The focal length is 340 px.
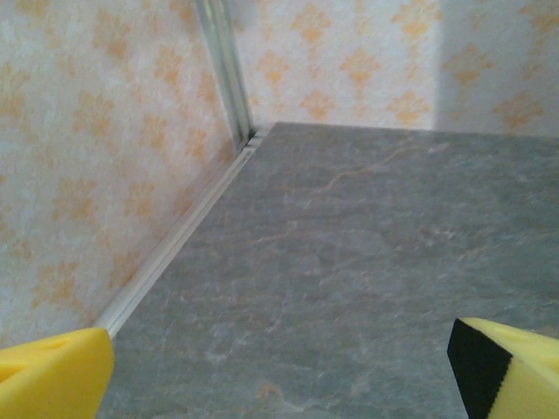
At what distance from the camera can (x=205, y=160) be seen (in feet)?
1.906

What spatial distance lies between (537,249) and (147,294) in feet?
1.343

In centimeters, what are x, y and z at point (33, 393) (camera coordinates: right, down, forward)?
(-4.8, 3.7, 6.8)

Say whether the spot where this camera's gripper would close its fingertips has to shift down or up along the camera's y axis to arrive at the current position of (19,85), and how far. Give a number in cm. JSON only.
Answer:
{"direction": "up", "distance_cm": 14.8}

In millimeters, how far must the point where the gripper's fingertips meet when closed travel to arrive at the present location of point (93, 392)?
50

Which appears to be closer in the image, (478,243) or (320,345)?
(320,345)

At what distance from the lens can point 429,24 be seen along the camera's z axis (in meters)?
0.438

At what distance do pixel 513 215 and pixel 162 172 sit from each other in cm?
44.6

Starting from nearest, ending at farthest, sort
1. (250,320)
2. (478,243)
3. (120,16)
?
(250,320), (478,243), (120,16)

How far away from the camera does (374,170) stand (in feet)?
1.558

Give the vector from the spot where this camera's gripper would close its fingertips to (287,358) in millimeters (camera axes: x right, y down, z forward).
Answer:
(10, 95, 207)

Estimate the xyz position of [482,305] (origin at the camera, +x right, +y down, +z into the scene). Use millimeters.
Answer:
(187, 85, 306)

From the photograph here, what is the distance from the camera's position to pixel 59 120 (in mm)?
347

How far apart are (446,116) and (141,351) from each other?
1.647 ft

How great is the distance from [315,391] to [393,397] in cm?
6.0

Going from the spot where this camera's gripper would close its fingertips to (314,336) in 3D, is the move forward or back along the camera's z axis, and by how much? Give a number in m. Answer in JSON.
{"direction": "forward", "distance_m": 0.218}

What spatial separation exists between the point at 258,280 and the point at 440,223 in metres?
0.215

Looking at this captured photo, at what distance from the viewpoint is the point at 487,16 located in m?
0.410

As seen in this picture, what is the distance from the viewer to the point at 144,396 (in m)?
0.295

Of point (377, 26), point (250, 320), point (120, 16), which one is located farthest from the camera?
point (377, 26)

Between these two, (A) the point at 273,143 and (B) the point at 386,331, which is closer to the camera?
(B) the point at 386,331

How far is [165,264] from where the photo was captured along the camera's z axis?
1.346 ft

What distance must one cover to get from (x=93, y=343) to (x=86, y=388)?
0.011 m

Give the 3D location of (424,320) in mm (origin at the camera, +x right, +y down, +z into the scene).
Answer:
(133, 99, 305)

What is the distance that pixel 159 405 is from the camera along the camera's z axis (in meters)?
0.288

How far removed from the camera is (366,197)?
437 mm

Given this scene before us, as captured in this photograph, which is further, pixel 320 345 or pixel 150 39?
pixel 150 39
